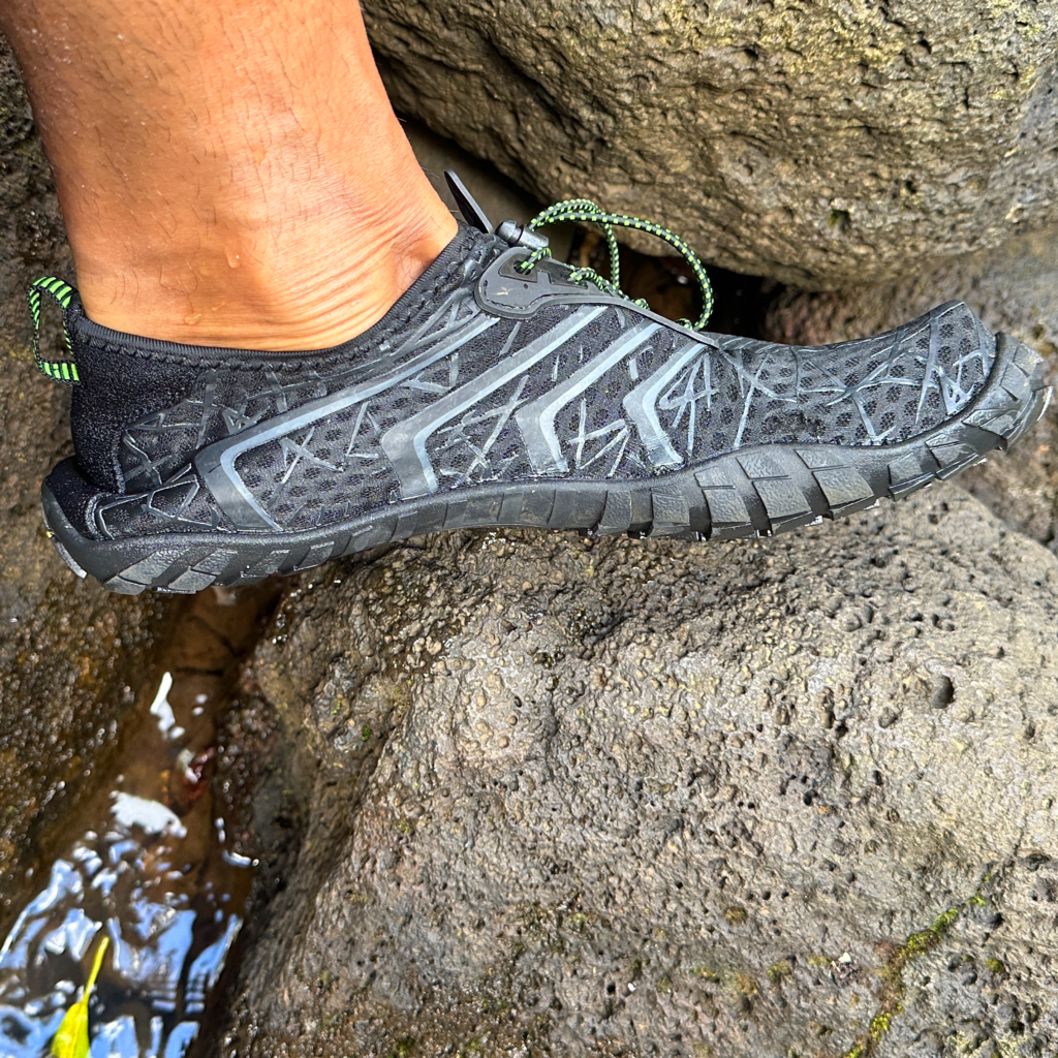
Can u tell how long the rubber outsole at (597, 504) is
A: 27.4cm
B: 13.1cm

A

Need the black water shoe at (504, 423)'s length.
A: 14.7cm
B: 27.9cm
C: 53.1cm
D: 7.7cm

B

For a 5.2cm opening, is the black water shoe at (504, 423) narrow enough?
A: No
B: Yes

A

